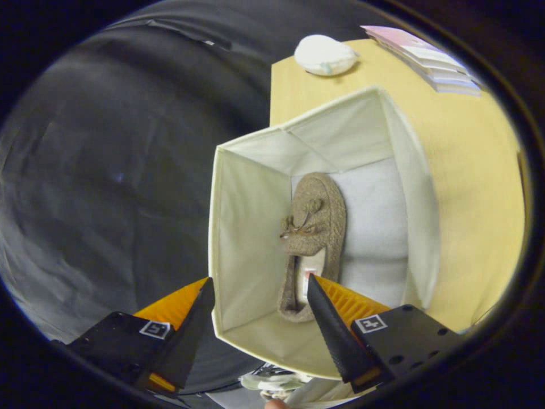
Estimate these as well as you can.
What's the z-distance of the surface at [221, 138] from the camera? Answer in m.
0.469m

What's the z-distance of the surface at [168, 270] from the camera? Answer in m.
0.356m

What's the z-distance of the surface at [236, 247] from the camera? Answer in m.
0.219m

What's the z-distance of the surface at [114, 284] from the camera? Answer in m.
0.246m

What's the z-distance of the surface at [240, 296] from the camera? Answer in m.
0.212m

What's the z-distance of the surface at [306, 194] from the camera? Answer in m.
0.280m

